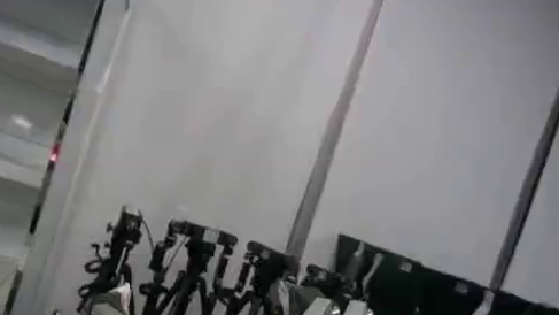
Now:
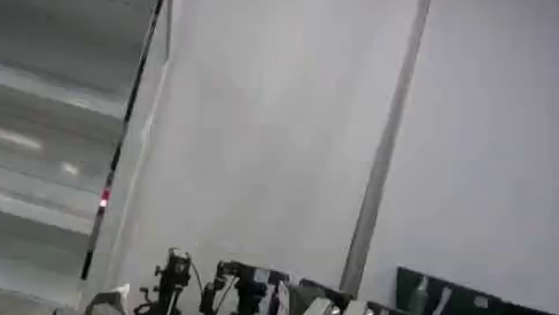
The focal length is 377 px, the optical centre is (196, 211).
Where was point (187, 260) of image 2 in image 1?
[139, 218]
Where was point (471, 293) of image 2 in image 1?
[398, 259]
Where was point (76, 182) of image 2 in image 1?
[25, 133]
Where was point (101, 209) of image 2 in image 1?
[51, 164]
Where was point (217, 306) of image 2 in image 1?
[167, 264]
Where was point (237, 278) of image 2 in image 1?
[187, 238]
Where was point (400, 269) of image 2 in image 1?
[341, 236]
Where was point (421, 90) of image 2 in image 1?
[375, 65]
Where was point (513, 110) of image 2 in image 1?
[454, 92]
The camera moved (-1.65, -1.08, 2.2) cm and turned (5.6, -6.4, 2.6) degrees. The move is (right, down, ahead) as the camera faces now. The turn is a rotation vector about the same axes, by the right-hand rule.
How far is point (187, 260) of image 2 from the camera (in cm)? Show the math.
In image 1: (139, 218)
Lens distortion: small
Without the rotation = (139, 218) rotated by (-5.6, 6.4, -2.6) degrees = (183, 256)
Disparity in x = 183 − 187 = -4 px, too small to triangulate
Depth ≈ 117.6 cm
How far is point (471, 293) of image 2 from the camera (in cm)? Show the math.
In image 1: (398, 259)
Lens distortion: small
Without the rotation = (398, 259) rotated by (-5.6, 6.4, -2.6) degrees = (463, 291)
Disparity in x = 463 − 471 = -8 px, too small to triangulate
Depth ≈ 139.6 cm
